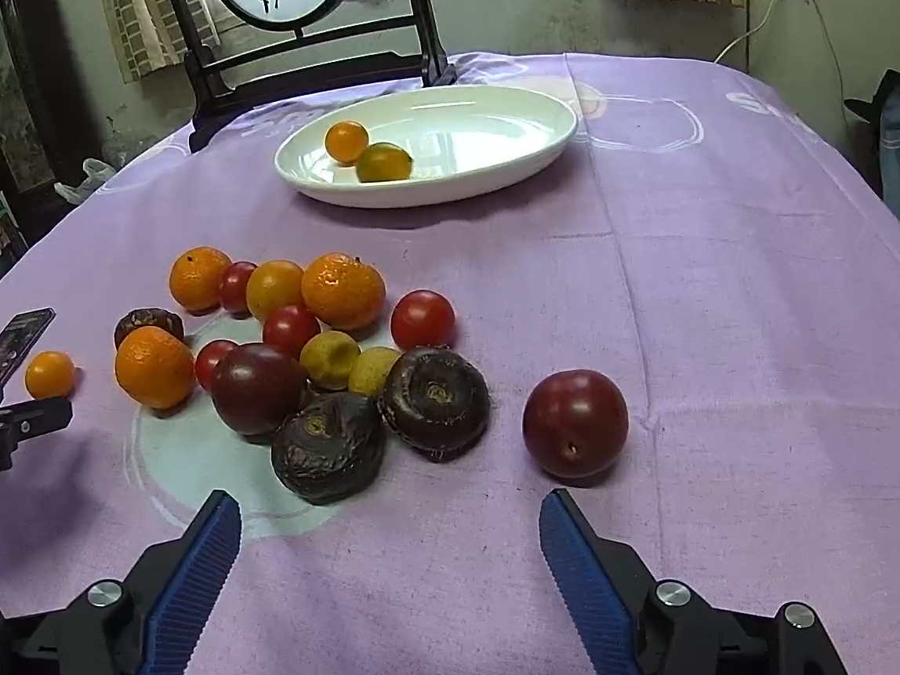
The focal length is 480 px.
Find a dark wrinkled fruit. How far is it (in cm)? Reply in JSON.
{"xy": [330, 450], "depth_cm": 17.6}
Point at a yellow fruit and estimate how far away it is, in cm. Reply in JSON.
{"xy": [330, 354], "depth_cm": 21.2}
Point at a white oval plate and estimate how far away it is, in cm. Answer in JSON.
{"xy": [473, 138], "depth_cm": 38.8}
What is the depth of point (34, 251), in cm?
47.0
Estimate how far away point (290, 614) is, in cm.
15.2
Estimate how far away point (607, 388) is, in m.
0.15
